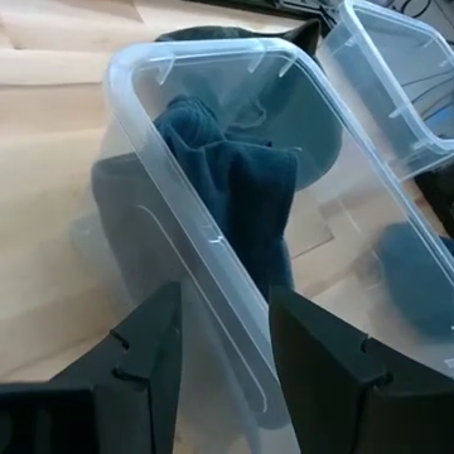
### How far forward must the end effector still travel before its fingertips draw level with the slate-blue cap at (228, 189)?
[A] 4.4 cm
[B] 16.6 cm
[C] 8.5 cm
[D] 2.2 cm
[C] 8.5 cm

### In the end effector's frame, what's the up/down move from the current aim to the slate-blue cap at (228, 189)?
Up by 0.9 cm

